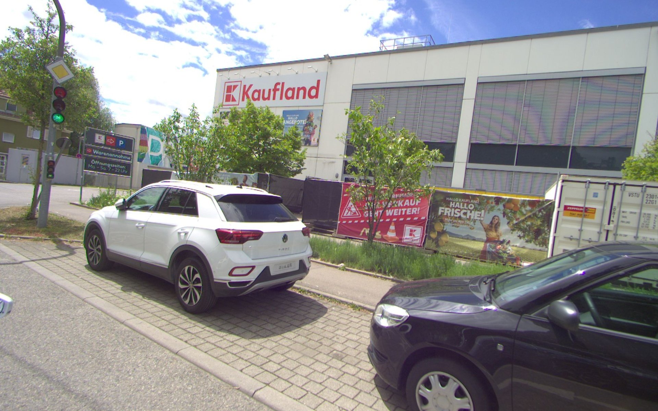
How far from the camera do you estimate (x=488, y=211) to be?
10598 millimetres

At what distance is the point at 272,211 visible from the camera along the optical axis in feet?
17.2

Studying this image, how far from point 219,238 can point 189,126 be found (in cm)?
1040

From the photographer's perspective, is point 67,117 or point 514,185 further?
point 514,185

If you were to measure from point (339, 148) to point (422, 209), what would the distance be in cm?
1276

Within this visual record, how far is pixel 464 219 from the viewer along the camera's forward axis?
1093cm

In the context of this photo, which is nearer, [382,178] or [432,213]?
[382,178]

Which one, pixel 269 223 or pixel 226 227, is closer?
pixel 226 227

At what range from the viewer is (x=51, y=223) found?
9429mm

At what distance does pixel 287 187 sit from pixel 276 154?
1.81 meters

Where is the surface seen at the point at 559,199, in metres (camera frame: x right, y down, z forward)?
(6.65, -0.42, 9.84)

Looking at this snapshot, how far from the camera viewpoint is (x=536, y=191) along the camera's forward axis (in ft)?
58.3

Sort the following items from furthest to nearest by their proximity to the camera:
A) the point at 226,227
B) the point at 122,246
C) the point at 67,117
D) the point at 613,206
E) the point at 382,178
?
the point at 67,117
the point at 613,206
the point at 382,178
the point at 122,246
the point at 226,227

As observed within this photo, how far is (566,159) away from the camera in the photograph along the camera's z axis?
680 inches

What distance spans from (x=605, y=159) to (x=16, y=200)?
27.3 meters

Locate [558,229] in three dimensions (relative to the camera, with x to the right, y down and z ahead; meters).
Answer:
(6.42, 0.40, 9.54)

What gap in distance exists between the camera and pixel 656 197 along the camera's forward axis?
8.61 m

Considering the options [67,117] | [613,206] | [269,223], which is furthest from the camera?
[67,117]

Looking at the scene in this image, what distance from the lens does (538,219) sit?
9.85 meters

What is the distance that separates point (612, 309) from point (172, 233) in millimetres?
4759

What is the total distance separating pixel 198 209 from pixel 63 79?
6.57 meters

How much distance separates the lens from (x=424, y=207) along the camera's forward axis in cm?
1169

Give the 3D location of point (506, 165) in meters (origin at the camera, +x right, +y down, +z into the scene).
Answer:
(9.61, -2.60, 18.44)
